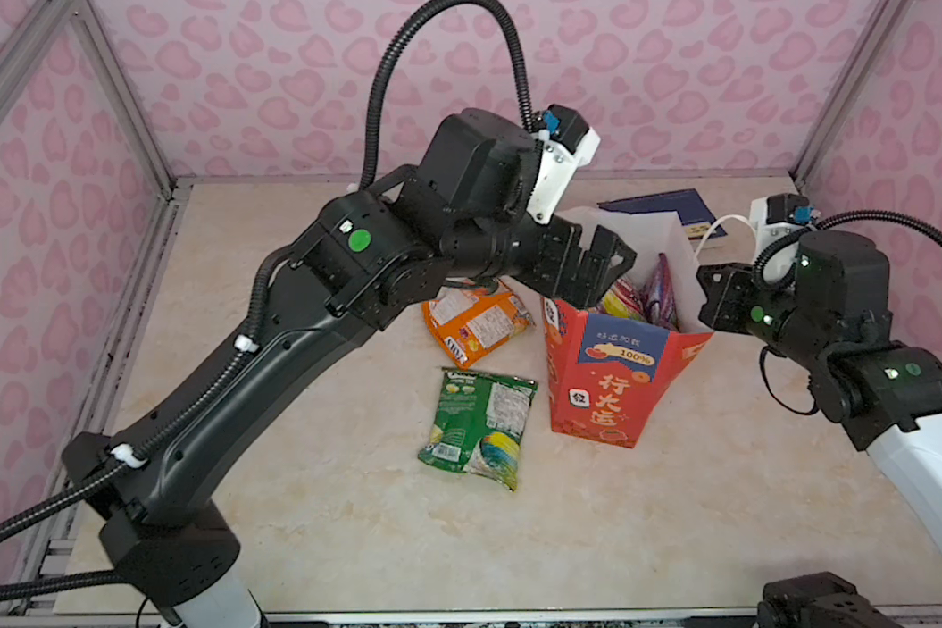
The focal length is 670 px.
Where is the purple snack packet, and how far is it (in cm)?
(659, 303), 84.3 cm
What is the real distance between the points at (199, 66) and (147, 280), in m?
0.362
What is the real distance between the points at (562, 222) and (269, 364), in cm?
24.7
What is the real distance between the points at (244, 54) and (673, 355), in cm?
78.2
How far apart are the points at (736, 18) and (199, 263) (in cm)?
94.5
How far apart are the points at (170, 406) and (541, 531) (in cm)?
57.0
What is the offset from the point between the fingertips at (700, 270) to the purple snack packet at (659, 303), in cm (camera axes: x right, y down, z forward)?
-2.3, 4.6, 7.8
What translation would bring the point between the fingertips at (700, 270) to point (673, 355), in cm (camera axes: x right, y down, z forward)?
-3.8, 9.4, -2.3
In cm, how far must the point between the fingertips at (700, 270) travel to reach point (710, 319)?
11.1
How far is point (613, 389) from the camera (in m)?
0.815
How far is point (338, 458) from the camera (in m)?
0.899
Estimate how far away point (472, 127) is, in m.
0.443
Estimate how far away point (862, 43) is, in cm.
105.0
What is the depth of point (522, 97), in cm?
51.8
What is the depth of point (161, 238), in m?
1.169
